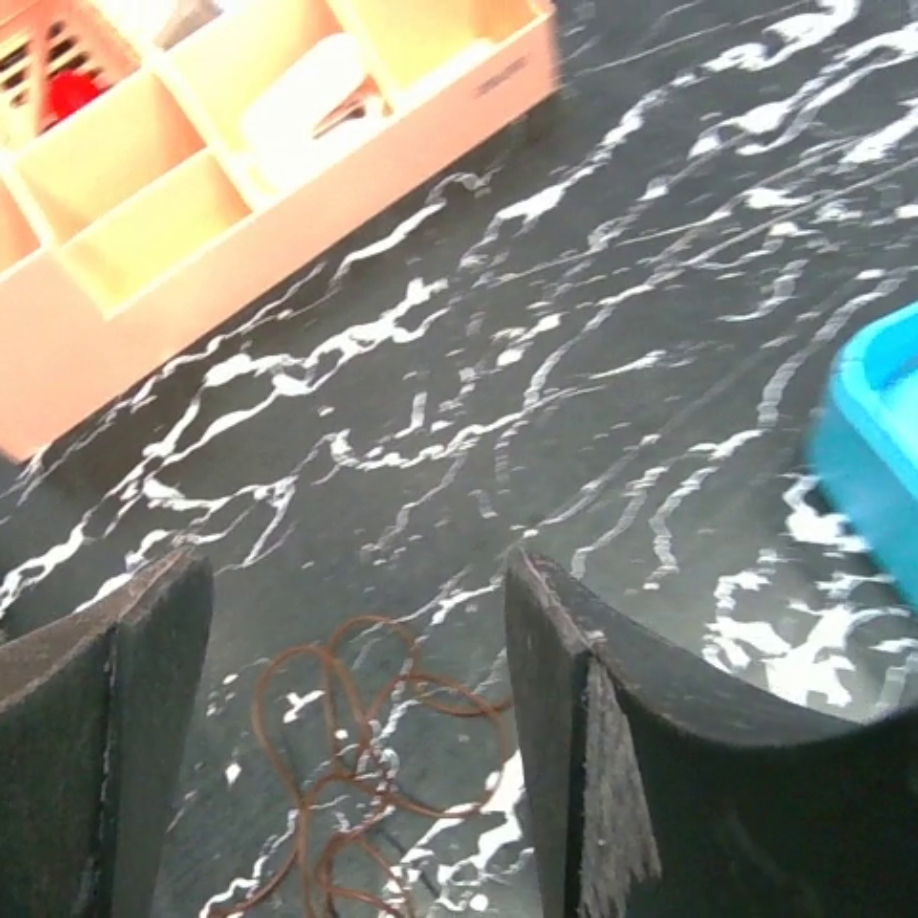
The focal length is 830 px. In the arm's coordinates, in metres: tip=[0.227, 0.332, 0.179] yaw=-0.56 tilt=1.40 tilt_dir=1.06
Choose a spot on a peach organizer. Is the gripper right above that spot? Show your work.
Peach organizer: at (132, 224)
Where the gripper would land: (490, 741)
Gap right in the picture ~ -0.136 m
Gap up in the picture ~ 0.217 m
Picture right, in the arm's axes = (cos(yaw), sin(yaw)) = (cos(-0.56), sin(-0.56)) = (0.847, -0.531)
Picture up, in the arm's axes = (-sin(yaw), cos(yaw)) = (0.531, 0.847)
Move = gap right * picture right + gap up * picture up = -0.136 * (0.847, -0.531) + 0.217 * (0.531, 0.847) = (0.000, 0.256) m
New position = tip + move = (0.227, 0.332) + (0.000, 0.256) = (0.227, 0.588) m
Distance to move = sqrt(0.000**2 + 0.256**2) = 0.256 m
Lined up (within 0.02 m)? 0.256 >= 0.02, so no
